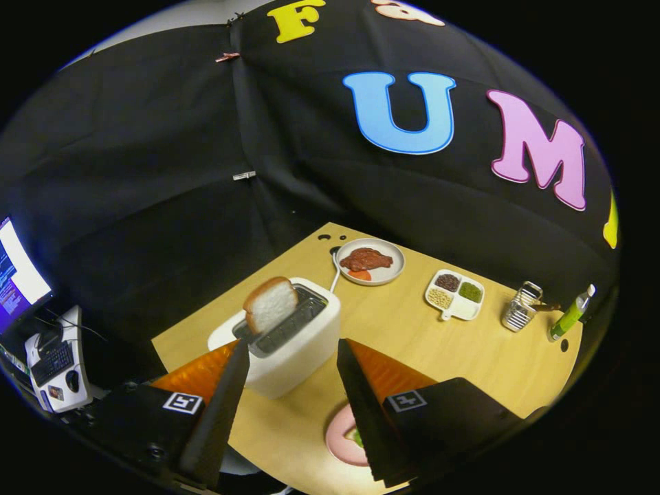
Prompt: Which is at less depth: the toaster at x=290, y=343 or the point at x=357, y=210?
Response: The toaster at x=290, y=343

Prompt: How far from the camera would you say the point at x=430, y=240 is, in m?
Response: 0.707 metres

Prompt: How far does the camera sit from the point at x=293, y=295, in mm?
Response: 328 millimetres

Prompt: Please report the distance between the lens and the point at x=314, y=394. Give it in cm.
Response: 33.2 centimetres

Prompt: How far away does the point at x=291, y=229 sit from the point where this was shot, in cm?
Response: 107.1 centimetres

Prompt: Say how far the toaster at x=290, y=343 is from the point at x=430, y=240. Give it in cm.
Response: 60.9 centimetres

